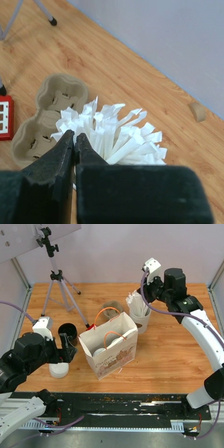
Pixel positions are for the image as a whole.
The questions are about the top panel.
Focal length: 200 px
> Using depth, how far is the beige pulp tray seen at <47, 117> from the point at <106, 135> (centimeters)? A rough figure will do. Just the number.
19
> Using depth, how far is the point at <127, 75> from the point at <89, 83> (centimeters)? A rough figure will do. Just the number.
11
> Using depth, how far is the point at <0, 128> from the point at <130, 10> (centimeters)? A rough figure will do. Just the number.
41
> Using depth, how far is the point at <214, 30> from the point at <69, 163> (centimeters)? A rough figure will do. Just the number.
43
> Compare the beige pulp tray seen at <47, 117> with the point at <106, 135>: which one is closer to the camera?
point at <106, 135>
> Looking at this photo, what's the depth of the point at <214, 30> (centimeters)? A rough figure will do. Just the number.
42
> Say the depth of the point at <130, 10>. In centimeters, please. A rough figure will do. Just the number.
50
